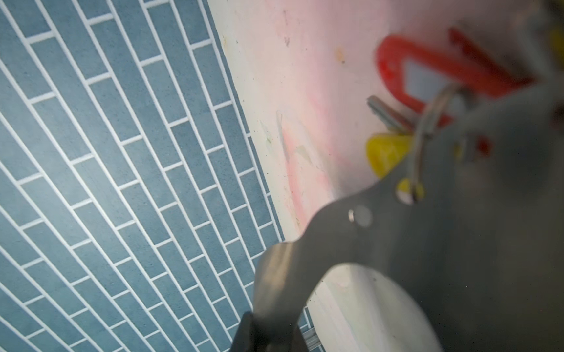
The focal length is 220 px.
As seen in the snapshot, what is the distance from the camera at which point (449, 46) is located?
0.062m

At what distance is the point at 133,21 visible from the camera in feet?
1.068

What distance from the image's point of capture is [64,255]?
368 millimetres

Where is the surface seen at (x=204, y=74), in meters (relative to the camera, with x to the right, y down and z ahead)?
(-0.131, -0.157, 0.375)

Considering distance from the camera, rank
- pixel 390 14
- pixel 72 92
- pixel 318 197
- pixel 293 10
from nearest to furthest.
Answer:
pixel 390 14 < pixel 293 10 < pixel 318 197 < pixel 72 92

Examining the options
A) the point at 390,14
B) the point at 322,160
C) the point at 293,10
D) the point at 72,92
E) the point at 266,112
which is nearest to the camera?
the point at 390,14

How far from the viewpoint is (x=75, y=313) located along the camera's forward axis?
1.311 feet

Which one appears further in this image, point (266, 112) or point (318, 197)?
point (266, 112)

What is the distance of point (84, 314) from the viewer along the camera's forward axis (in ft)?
1.331

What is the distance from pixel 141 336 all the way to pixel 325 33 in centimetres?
63.2

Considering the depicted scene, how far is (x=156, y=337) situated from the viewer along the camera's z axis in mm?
470

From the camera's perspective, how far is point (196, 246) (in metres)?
0.447

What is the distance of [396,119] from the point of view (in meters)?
0.084

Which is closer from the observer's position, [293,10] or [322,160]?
[293,10]

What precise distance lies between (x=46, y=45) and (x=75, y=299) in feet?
1.374

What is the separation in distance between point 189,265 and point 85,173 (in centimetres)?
25.0

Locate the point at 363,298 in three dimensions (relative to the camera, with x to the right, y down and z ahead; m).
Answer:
(0.065, 0.091, 0.174)

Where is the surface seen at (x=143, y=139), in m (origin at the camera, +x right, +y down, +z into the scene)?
(-0.237, -0.058, 0.366)

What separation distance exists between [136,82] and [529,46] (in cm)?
42.1

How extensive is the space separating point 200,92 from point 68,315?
1.605ft

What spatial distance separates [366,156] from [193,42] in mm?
362

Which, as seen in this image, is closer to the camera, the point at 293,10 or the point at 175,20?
the point at 293,10

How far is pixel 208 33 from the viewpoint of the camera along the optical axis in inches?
14.26
